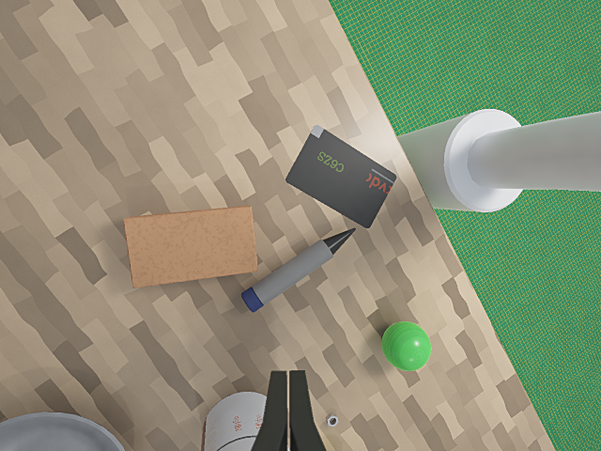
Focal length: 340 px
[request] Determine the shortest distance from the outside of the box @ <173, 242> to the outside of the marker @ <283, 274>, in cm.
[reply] 1.1 cm
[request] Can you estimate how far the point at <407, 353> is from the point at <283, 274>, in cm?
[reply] 11.9 cm
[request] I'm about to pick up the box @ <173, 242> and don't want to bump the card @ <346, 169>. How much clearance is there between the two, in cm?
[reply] 3.6 cm
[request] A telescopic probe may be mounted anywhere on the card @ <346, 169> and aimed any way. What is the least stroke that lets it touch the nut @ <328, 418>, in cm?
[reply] 16.9 cm
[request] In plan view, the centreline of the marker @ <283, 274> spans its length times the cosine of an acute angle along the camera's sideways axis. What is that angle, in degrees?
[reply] 32 deg
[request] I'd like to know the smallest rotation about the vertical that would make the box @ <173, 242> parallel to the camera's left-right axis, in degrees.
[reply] 5 deg
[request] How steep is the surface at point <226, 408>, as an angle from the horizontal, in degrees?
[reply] 90 deg
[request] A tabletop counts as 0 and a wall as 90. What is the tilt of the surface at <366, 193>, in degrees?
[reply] 0 deg
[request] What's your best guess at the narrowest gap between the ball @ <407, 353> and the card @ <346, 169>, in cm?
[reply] 8.6 cm
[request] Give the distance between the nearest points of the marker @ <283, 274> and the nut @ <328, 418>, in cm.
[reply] 12.2 cm
